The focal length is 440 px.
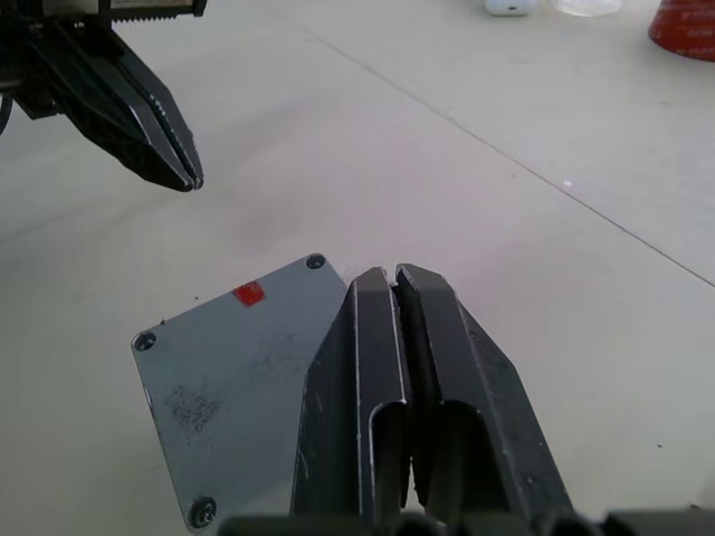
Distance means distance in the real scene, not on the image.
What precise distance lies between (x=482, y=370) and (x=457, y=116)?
30.0 centimetres

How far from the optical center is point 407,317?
0.074m

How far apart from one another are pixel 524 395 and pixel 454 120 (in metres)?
0.296

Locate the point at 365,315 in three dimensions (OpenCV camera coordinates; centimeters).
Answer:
(0.1, 0.9, 7.3)

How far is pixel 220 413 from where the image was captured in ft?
0.402

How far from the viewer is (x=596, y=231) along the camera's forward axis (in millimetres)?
245

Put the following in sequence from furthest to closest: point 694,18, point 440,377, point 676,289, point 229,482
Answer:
1. point 694,18
2. point 676,289
3. point 229,482
4. point 440,377

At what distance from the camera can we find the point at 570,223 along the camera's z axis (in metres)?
0.249

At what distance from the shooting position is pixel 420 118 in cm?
33.2

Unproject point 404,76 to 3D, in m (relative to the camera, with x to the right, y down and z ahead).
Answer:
(0.040, -0.160, 0.371)

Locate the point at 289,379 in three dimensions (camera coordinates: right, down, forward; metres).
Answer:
(-0.020, 0.034, 0.128)

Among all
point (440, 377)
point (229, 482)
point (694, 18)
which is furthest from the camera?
point (694, 18)

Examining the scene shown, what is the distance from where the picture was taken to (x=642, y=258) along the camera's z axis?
0.231 metres

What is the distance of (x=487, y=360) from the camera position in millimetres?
67

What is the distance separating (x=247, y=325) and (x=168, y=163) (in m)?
0.060

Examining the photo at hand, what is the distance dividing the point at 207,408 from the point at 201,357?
1.7 cm

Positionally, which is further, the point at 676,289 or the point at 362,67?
the point at 362,67

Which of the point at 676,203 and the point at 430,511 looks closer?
the point at 430,511

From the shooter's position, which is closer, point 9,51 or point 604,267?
point 9,51

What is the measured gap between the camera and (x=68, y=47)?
14.1 centimetres

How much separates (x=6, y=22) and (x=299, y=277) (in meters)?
0.123

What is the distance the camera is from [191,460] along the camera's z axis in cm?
11.4

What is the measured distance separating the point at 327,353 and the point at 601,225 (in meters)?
0.232
